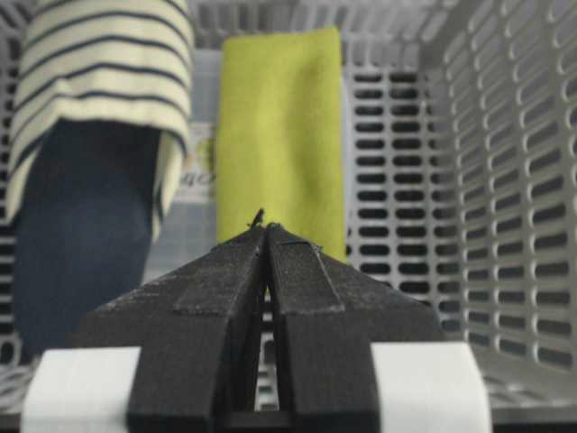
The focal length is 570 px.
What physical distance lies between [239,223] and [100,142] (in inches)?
3.65

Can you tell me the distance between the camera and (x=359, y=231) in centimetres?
39.6

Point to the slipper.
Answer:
(91, 162)

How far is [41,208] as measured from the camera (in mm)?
324

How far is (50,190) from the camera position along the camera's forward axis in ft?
1.066

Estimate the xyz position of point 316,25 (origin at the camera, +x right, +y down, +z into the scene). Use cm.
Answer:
(2.5, -12.0, 36.7)

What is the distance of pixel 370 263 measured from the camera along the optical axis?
0.389m

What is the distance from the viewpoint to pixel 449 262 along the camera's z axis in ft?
1.270

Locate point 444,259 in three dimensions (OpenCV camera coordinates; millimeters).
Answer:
(112, 31, 387)

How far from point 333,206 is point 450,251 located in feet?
0.349

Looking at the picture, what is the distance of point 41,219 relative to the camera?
12.72 inches

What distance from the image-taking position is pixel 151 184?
336mm

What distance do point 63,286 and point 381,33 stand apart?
25.7 centimetres

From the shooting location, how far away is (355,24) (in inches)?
14.72

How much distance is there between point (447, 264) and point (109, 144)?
233 millimetres

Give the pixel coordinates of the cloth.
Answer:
[280,126]
